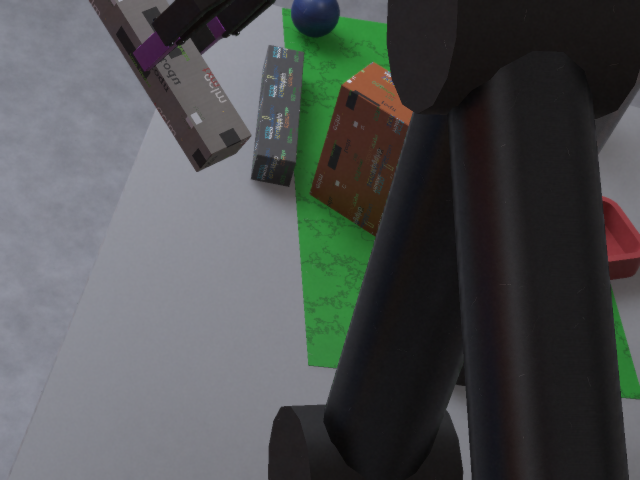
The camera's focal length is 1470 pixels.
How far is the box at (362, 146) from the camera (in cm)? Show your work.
True span ≈ 16.3 cm
Edges: (342, 215), (385, 69)
Span in pixels = √((385 - 342)² + (215 - 69)²) = 152 px
Depth = focal length · true span / span in pixels = 1470 · 16.3 / 152 = 157.6 cm
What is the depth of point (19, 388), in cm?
246.0
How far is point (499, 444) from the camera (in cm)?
76.1
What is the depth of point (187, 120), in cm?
118.3
